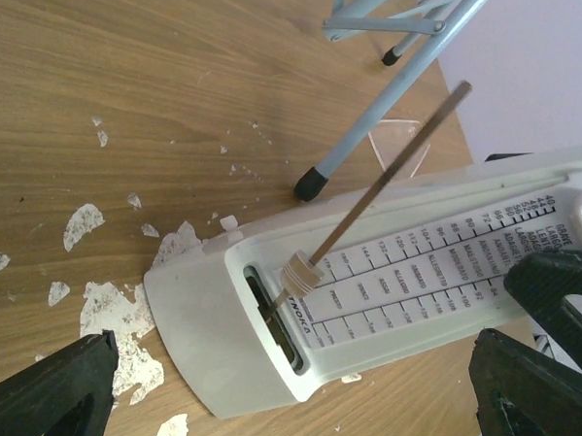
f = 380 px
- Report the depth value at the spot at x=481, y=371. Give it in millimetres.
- 89 mm
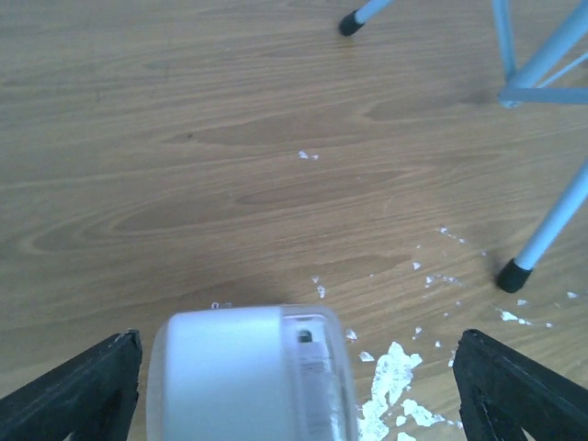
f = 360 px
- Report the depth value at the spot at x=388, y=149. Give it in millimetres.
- 343 mm
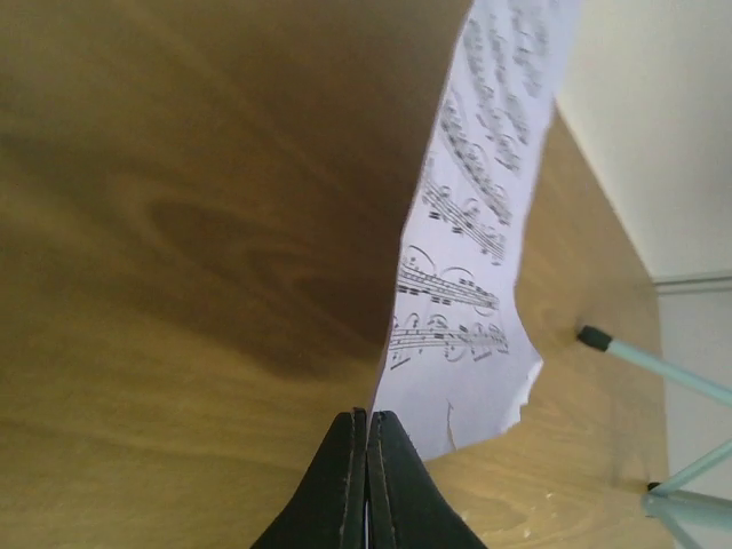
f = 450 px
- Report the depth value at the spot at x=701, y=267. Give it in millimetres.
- 771 mm
